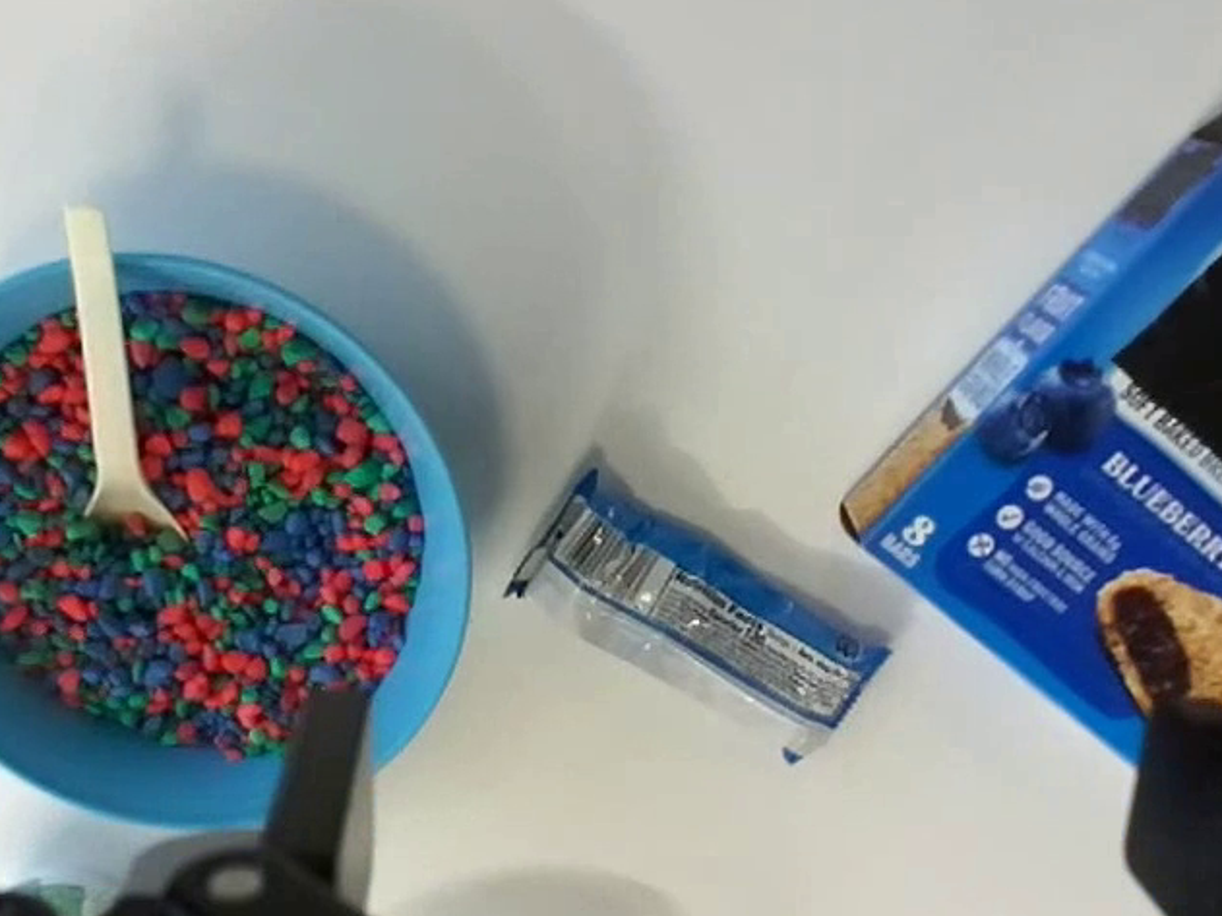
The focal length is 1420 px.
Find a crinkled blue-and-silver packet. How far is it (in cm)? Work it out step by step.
Position in the image: (665, 599)
Edge pixels: (547, 527), (844, 712)
Size in the image = √((844 - 547)² + (712 - 527)²) = 350 px
Real size ≈ 11.5 cm
Distance = focal length · real size / size in the image = 1420 · 11.5 / 350 = 46.7 cm
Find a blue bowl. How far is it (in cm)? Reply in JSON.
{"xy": [155, 783], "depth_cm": 44.8}
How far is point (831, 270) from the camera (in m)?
0.424
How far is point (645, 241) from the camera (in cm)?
42.5
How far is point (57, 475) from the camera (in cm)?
42.0
